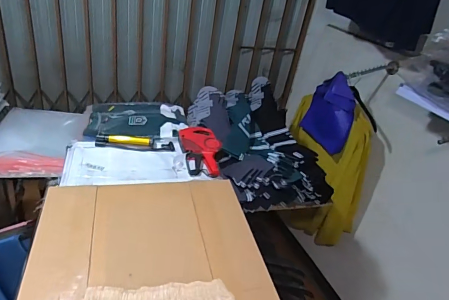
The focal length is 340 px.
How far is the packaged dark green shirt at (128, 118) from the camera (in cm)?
127.0
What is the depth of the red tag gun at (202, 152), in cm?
110.3
